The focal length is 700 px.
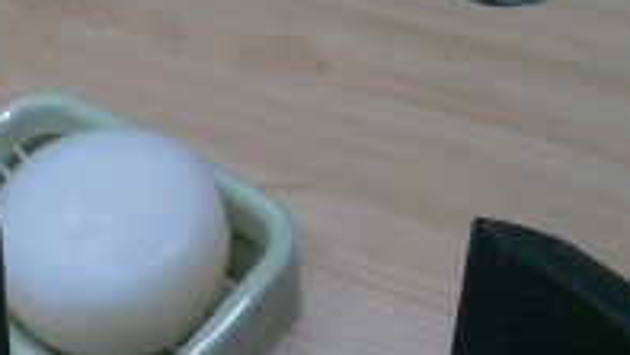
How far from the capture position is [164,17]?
0.324 meters

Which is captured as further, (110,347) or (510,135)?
(510,135)

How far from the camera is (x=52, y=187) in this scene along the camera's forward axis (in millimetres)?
179

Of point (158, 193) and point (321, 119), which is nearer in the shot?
point (158, 193)

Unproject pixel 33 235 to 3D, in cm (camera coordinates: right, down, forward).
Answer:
(-7.3, 1.5, 17.1)

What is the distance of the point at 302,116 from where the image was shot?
0.280 m

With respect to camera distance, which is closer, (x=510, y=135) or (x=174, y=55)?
(x=510, y=135)

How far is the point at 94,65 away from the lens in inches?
11.89

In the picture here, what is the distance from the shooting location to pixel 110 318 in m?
0.167

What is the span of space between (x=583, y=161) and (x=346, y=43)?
0.342ft

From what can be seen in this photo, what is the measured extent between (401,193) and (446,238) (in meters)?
0.023

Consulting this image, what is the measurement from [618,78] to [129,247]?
8.19 inches

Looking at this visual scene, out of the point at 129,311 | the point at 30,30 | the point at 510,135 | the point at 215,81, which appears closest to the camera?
the point at 129,311

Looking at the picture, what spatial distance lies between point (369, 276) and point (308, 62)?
0.357 feet

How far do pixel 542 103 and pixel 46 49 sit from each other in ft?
0.689

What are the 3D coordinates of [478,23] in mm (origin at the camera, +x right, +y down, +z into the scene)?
(66, -63, 317)

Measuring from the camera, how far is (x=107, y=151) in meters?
0.189

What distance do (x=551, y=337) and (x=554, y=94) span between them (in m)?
0.215

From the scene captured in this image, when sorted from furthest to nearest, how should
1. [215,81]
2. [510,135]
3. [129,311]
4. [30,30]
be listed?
1. [30,30]
2. [215,81]
3. [510,135]
4. [129,311]

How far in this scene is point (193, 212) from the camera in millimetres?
181

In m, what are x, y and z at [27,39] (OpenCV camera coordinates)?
(-0.135, -0.066, 0.314)

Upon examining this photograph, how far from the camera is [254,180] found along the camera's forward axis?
25.8 cm

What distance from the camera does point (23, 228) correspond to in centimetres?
17.2
